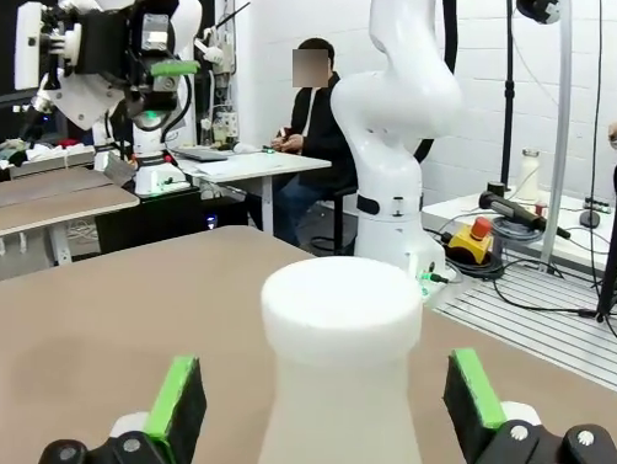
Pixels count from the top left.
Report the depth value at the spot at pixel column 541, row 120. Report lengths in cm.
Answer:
It's about 231.2 centimetres away.
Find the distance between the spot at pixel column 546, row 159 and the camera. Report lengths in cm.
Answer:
234.2 centimetres.
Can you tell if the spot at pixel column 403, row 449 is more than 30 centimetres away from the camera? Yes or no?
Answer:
No
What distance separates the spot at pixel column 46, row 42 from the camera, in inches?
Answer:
12.3 inches from the camera.
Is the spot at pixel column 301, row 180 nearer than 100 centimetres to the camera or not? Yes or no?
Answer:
No
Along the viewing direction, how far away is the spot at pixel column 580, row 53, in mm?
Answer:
Close to 2042 millimetres.
